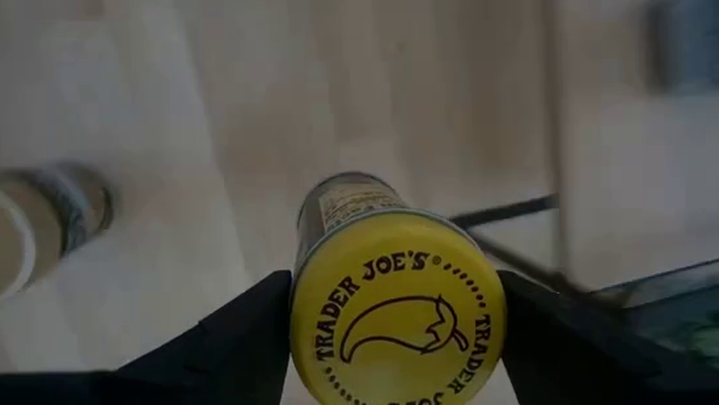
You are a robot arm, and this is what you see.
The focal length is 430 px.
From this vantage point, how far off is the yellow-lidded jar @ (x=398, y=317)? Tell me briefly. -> The yellow-lidded jar @ (x=398, y=317) sits 8.7cm from the camera.
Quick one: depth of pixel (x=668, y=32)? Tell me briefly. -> The estimated depth of pixel (x=668, y=32) from the camera is 17.4cm.
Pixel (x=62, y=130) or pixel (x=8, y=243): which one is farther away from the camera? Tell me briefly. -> Out of pixel (x=62, y=130) and pixel (x=8, y=243), the one further from the camera is pixel (x=62, y=130).
